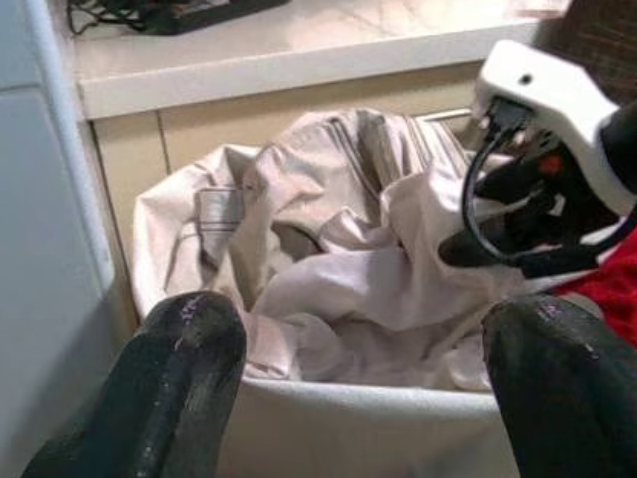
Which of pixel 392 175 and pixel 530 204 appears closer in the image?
pixel 530 204

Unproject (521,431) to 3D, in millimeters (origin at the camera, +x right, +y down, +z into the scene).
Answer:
(29, 28, 90)

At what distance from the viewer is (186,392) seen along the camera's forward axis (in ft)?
0.23

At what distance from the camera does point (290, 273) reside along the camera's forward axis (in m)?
0.46

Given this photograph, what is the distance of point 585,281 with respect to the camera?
1.126 ft

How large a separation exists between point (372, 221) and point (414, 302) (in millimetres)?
78

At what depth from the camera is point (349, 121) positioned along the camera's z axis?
524 millimetres

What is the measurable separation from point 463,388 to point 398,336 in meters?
0.14

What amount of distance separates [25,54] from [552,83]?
10.59 inches

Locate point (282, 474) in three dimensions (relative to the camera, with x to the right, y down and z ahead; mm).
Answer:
(-20, 130, 341)

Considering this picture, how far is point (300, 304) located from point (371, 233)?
0.244ft

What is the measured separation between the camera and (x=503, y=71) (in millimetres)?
332

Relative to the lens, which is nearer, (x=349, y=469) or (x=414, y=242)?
(x=349, y=469)

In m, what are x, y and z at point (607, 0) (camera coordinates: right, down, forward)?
(0.292, -0.241, 0.644)

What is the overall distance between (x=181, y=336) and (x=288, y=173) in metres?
0.42

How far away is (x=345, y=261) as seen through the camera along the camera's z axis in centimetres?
46.2

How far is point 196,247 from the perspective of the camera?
485 mm

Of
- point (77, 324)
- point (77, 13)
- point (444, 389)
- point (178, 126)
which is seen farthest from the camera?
point (77, 13)

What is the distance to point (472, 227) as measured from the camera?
354mm

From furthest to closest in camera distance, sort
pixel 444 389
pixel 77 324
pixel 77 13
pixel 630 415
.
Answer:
pixel 77 13 → pixel 77 324 → pixel 444 389 → pixel 630 415

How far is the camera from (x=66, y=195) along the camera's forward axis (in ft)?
1.16

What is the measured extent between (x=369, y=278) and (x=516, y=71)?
18.5 centimetres

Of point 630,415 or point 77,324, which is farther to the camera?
point 77,324
